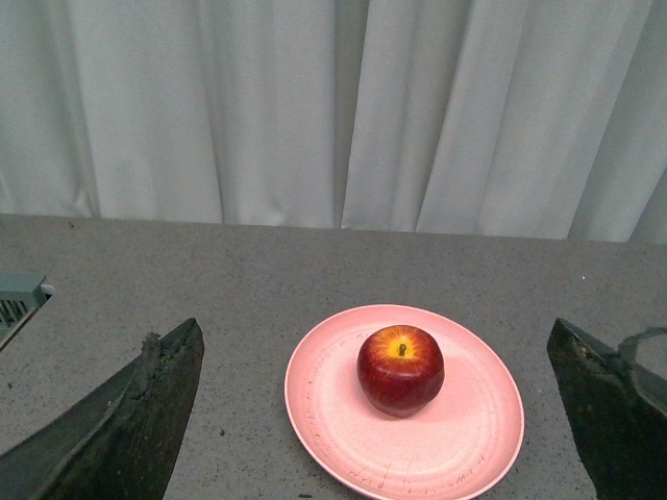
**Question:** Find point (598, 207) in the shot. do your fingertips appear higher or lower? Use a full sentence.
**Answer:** In the shot, the fingertips appear lower than point (598, 207).

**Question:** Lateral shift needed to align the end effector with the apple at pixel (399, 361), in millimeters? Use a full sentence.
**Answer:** The side-to-side move that centers the gripper on the apple at pixel (399, 361) is 49 millimeters right.

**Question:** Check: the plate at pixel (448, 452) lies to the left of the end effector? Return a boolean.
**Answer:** False

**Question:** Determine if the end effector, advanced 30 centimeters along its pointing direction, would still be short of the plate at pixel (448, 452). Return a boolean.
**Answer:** False

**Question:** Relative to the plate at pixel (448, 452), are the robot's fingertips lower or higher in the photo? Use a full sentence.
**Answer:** The robot's fingertips are higher in the photo.

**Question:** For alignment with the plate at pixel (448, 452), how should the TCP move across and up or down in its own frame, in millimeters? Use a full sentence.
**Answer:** The sideways and vertical offset from the gripper's axis to the plate at pixel (448, 452) is 93 millimeters right and 269 millimeters down.

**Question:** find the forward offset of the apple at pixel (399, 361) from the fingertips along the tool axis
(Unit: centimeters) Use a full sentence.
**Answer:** Ignoring sideways offset, the apple at pixel (399, 361) is ahead of the fingertips along the tool axis by 19.1 centimeters.

